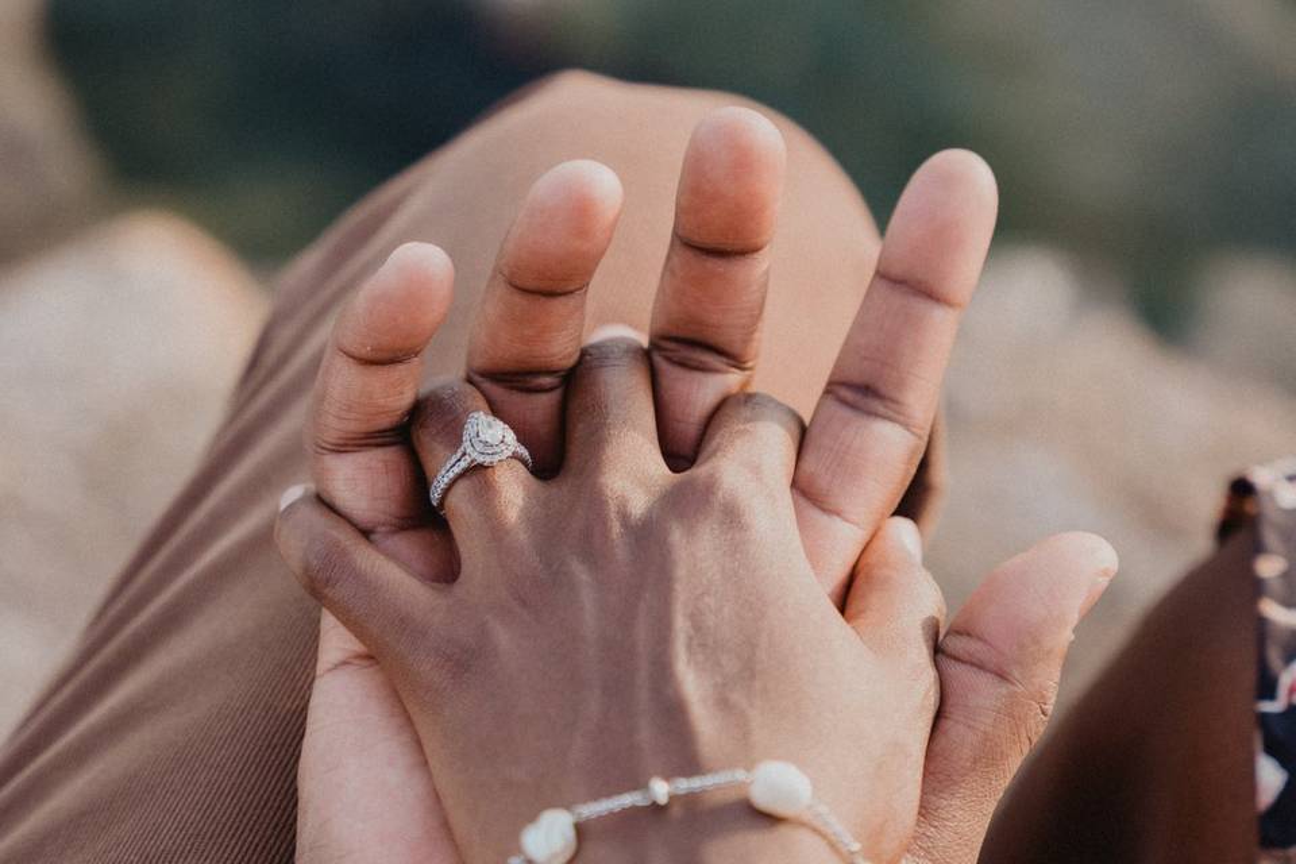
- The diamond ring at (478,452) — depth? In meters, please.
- 0.275m.
